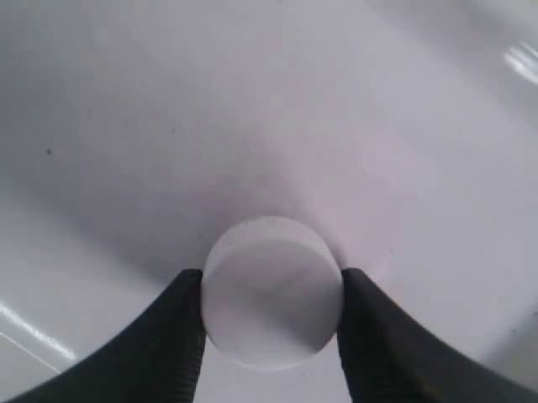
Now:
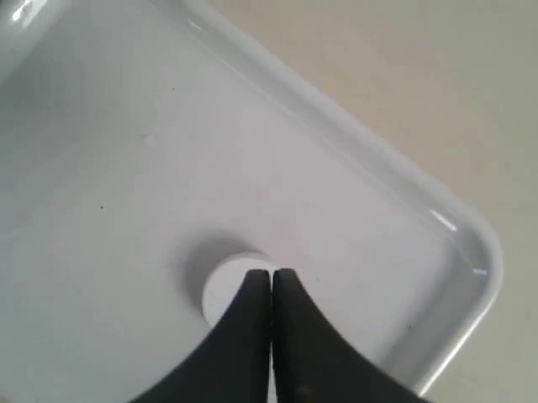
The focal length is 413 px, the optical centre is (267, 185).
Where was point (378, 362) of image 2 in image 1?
[475, 359]
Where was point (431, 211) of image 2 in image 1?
out of view
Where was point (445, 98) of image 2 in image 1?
out of view
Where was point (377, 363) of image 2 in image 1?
[472, 361]
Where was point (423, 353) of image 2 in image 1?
out of view
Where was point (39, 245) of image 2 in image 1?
out of view
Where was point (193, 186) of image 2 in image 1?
[182, 121]
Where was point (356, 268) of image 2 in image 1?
[447, 234]
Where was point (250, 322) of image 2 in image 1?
on the gripper
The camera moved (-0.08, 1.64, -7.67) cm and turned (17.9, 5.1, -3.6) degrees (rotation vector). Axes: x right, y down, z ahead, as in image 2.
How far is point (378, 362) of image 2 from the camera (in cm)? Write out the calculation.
Same point in image 1: (475, 359)
Lens distortion: small
Without the rotation = (475, 359) rotated by (-17.9, -5.1, 3.6) degrees = (452, 543)
Shift in y = 543 − 362 = 181 px
Pixels from centre = 543 − 185 = 358 px
Depth = (focal length × move down − pixels from centre × move ahead) ÷ shift = (413 × 1.64 − 358 × (-7.67)) ÷ 181 = (677.32 − (-2745.86)) ÷ 181 = 3423.18 ÷ 181 = 18.9 cm
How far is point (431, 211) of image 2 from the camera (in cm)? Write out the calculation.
Same point in image 1: out of view, so can't triangulate
Estimated depth ≈ 19.0 cm
